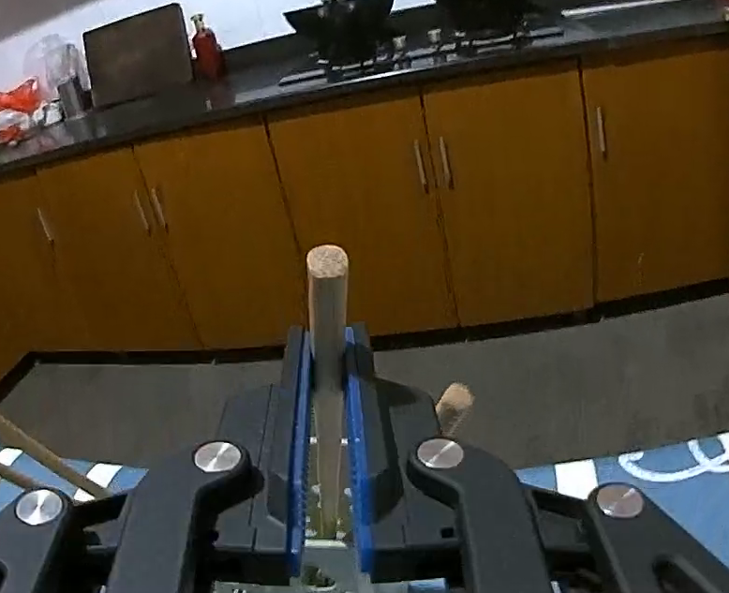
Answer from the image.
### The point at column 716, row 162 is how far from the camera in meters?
1.23

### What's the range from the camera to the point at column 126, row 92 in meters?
1.83

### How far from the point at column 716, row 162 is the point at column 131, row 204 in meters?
1.56

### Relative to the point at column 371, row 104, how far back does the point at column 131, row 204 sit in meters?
0.22

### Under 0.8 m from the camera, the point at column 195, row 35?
No

